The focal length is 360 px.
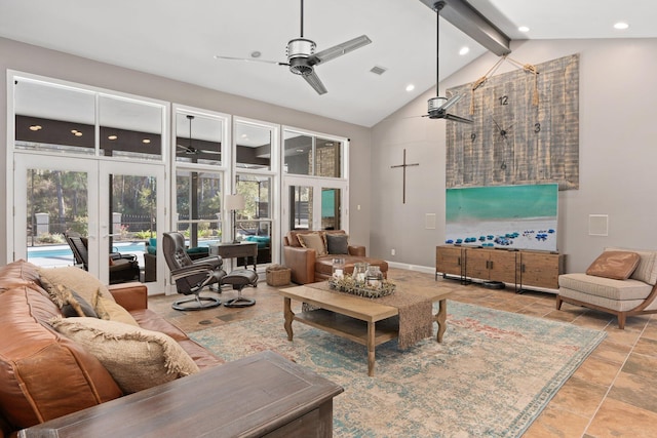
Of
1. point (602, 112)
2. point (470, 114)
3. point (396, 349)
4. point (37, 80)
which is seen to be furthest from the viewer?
point (470, 114)

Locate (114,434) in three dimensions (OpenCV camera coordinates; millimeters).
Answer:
(-566, 570, 954)

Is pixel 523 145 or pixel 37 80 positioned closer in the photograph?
pixel 37 80

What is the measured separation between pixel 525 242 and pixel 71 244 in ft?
22.6

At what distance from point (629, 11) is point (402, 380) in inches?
205

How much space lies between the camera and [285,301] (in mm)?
3699

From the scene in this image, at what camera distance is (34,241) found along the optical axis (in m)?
4.62

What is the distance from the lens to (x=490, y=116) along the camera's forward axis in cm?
671

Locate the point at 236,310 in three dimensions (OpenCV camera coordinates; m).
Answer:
(-1.21, 1.20, 4.75)

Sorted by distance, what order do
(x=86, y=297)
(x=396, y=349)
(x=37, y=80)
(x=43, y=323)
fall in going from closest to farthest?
(x=43, y=323) < (x=86, y=297) < (x=396, y=349) < (x=37, y=80)

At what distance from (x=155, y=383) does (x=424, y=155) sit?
7329mm

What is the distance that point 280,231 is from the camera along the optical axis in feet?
23.4

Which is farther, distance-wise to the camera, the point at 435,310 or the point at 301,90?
the point at 301,90

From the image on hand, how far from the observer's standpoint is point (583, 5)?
15.0 feet

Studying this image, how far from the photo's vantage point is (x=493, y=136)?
665 centimetres

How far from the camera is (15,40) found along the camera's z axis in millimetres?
4418

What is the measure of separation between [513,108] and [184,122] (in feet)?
18.7

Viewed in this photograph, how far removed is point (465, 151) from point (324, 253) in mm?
3392

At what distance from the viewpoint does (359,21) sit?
529cm

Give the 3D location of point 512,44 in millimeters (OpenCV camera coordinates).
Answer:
(3300, -3125, 6461)

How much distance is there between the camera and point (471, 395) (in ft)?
8.42

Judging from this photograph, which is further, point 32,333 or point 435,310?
point 435,310

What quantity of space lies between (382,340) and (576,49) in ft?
19.2
